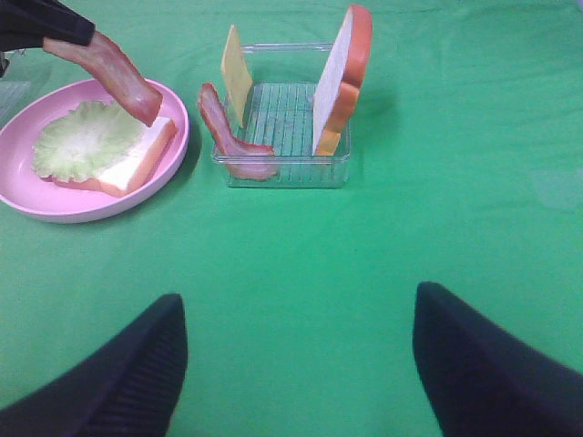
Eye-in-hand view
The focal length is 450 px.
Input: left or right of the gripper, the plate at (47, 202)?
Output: Relative to the end effector, the plate falls on the left.
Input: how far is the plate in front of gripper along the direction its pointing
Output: Looking down the gripper's axis, the fingertips are behind the plate by 0.339 meters.
